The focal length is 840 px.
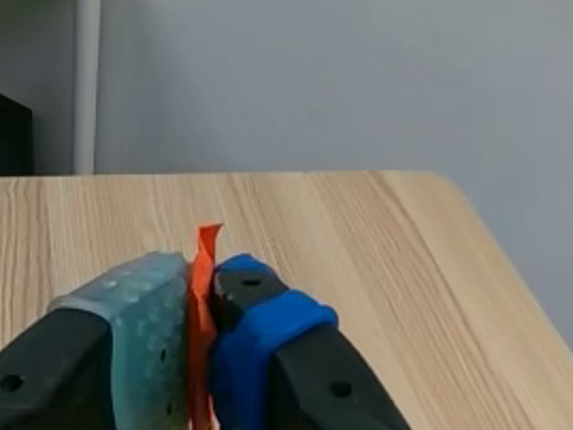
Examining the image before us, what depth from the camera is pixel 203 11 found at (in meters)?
1.175

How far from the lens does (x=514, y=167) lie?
1.017m

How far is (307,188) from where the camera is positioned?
78.9 centimetres

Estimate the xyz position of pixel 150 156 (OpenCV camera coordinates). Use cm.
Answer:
(-22.2, -9.4, 136.6)

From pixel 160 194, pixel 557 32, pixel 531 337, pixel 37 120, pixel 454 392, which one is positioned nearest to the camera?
pixel 454 392

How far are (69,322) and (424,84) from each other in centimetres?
97.4

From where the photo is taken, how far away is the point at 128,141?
1377 mm

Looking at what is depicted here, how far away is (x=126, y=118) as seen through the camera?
135.6cm

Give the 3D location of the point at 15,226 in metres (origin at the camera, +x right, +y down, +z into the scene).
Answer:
(-0.222, 0.010, 0.682)

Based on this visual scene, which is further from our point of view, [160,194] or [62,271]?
[160,194]

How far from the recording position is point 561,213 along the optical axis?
3.319 ft

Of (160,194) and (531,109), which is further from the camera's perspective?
(531,109)

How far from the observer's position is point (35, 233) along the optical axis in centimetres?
67.8

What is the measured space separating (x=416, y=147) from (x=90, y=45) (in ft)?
1.727

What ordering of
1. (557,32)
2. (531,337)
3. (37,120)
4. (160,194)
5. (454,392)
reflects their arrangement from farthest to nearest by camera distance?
(37,120), (557,32), (160,194), (531,337), (454,392)

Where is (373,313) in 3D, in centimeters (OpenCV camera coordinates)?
(6.9, 7.9, 66.4)

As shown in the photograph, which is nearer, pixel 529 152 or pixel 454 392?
pixel 454 392

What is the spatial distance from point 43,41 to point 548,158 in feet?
2.584

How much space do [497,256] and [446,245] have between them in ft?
0.154

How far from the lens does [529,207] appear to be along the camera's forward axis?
1029mm

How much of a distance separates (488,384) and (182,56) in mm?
770

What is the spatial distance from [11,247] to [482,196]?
2.017 ft

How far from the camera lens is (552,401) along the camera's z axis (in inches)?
24.31
